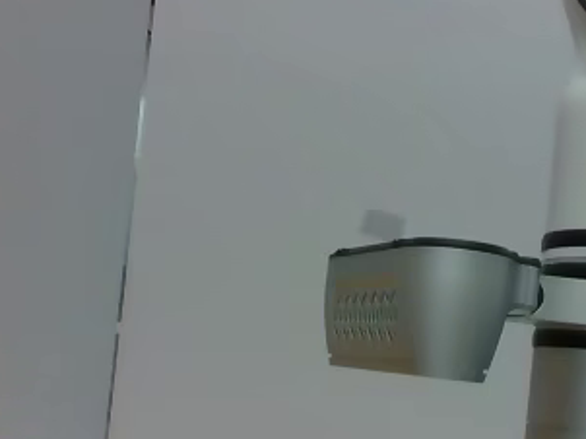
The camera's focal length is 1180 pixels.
For this image, determine the depth of the spot at pixel x=354, y=150. Use a full sentence.
=> The estimated depth of the spot at pixel x=354, y=150 from the camera is 0.863 m.
Give me the range from the camera to the spot at pixel x=550, y=303. Use a full sentence.
=> In camera coordinates, the spot at pixel x=550, y=303 has a depth of 0.423 m.
Compute the depth of the spot at pixel x=150, y=37 in camera coordinates. Use a full sentence.
=> Looking through the camera, the spot at pixel x=150, y=37 is about 0.912 m away.
Looking at this photo, what's the depth of the spot at pixel x=375, y=107? Use a full sentence.
=> The spot at pixel x=375, y=107 lies at roughly 0.860 m from the camera.
